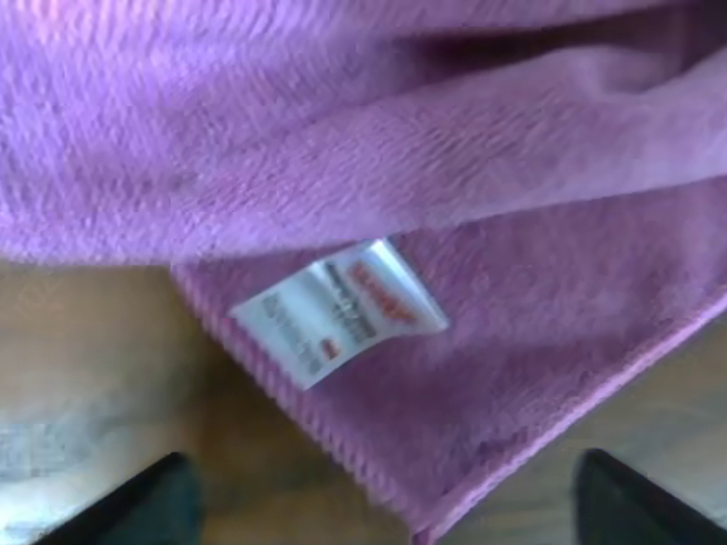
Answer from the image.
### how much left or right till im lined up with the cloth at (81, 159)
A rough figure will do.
Estimate: 4cm to the left.

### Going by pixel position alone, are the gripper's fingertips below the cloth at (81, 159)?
Yes.

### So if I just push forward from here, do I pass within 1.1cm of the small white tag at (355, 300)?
No

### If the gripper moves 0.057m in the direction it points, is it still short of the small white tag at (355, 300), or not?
No

